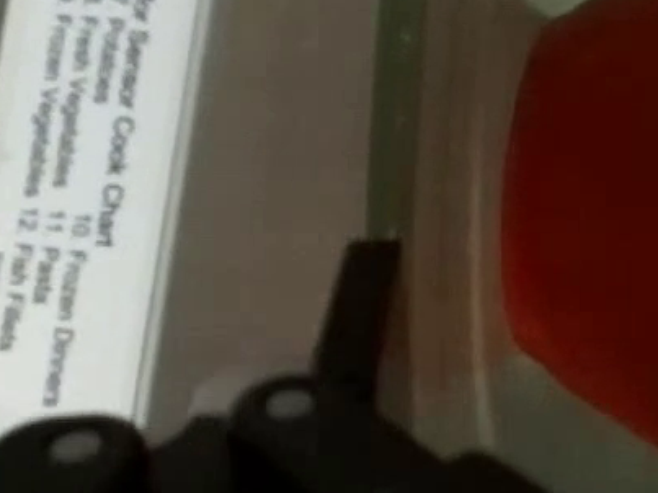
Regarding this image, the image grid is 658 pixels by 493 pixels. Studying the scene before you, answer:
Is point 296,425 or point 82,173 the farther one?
point 82,173

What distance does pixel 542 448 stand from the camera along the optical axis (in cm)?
29.1

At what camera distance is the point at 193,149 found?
16.9cm

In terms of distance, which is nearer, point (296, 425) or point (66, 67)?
point (296, 425)

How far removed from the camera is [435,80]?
20.3 centimetres

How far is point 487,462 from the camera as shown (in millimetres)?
97

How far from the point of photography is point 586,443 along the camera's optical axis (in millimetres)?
312

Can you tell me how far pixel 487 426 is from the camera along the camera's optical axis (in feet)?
0.858

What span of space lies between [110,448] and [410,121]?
0.097 m

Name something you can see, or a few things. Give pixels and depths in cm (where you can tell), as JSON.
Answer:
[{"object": "red bowl", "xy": [608, 182], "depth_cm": 22.2}, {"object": "glass turntable", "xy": [407, 20]}]

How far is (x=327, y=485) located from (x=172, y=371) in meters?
0.072

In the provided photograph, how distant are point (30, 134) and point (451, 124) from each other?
0.247ft

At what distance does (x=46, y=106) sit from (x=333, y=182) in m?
0.050

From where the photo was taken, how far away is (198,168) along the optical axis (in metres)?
0.171

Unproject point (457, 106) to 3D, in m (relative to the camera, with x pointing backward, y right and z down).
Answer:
(-0.218, 0.024, -0.026)

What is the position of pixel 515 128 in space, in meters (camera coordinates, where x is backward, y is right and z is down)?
(-0.249, 0.039, -0.025)

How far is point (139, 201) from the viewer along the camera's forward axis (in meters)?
0.169

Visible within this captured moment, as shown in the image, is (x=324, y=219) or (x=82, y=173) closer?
(x=82, y=173)
